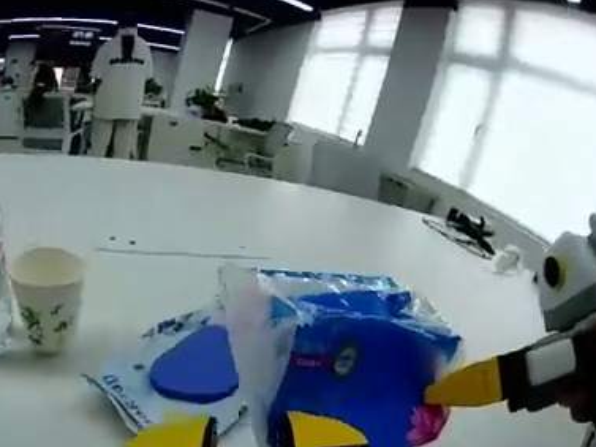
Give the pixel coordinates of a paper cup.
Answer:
(48, 299)

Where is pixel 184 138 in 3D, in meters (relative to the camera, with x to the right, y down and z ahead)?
(-1.077, -0.857, 3.051)

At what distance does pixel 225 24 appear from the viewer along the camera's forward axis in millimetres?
5259

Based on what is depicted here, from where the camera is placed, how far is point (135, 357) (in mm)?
257

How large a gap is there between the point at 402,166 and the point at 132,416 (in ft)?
10.016

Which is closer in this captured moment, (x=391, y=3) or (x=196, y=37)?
(x=391, y=3)

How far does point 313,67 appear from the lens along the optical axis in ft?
14.395

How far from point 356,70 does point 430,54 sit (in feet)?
3.798

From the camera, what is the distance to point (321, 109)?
419.7 cm

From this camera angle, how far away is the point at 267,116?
528.7cm

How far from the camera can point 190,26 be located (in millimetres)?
4843

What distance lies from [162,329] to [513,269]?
1507mm

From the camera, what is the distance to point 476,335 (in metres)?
0.544

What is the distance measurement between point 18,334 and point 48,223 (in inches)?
10.77

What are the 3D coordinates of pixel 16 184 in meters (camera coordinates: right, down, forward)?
(-0.605, -0.113, 0.537)

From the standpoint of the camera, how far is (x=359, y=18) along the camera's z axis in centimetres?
365.4

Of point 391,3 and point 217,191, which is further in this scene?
point 391,3

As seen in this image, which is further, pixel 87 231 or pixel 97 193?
pixel 97 193

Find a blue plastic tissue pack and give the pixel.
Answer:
[342, 360]
